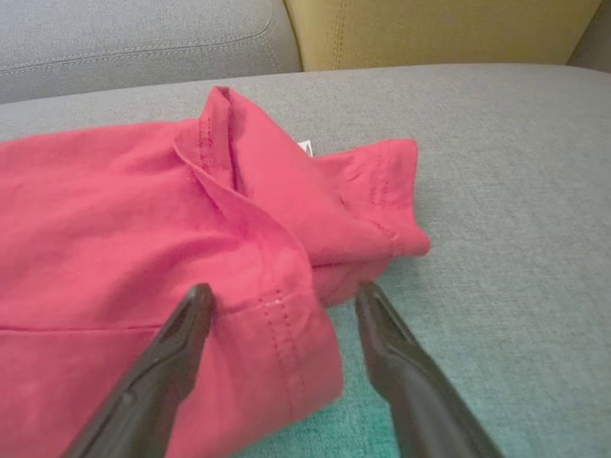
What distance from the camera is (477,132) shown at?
23.2cm

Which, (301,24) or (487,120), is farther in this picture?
(301,24)

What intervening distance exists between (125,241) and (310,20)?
1.344 ft

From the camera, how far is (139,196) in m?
0.129

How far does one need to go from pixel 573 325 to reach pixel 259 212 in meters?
0.132

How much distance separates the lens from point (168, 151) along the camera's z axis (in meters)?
0.150

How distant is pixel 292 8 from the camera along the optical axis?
1.645 feet

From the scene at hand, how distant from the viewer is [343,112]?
0.813ft

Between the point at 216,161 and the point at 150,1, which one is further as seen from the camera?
the point at 150,1

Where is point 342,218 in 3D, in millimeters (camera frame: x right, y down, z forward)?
(13, -4, 132)

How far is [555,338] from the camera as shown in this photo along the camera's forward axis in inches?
5.49

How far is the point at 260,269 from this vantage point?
0.372 feet

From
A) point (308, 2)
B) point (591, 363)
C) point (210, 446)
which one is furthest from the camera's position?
point (308, 2)

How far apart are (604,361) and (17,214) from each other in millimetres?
219

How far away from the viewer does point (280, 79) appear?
302 mm

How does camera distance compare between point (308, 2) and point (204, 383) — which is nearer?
point (204, 383)

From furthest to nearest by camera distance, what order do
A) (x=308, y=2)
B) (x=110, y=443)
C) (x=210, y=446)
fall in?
(x=308, y=2) → (x=210, y=446) → (x=110, y=443)

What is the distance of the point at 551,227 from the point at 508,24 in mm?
306

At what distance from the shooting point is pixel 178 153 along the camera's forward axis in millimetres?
147

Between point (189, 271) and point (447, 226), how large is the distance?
124mm

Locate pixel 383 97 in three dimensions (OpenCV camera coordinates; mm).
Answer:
(54, -92, 264)

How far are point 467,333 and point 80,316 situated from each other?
0.137 m

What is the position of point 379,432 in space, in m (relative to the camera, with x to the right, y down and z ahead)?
(0.025, 0.068, 0.114)
